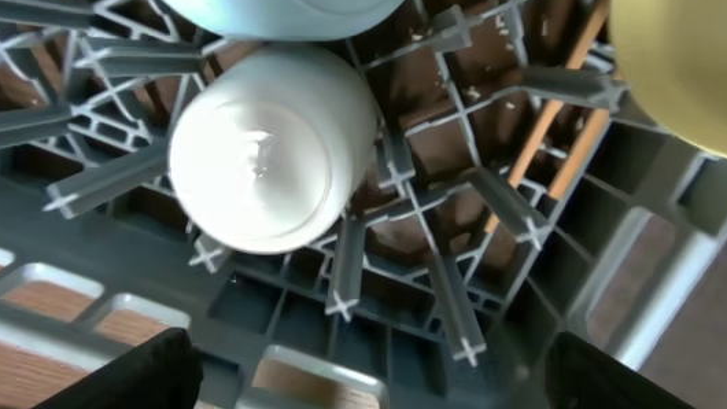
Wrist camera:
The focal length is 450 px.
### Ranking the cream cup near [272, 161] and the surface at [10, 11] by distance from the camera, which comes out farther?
The surface at [10, 11]

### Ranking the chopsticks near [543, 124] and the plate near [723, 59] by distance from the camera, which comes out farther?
The chopsticks

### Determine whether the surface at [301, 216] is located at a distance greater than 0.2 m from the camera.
Nope

